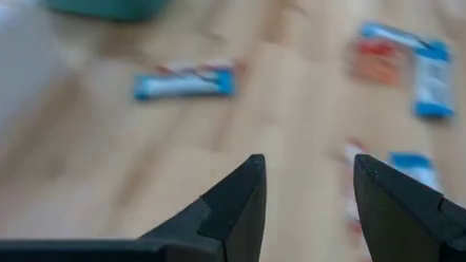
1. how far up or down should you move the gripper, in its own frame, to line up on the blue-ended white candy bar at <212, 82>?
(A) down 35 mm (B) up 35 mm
(A)
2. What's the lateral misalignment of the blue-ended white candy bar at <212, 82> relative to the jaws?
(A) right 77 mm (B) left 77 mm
(B)
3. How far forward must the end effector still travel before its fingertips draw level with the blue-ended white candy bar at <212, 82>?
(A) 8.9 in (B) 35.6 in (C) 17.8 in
(A)
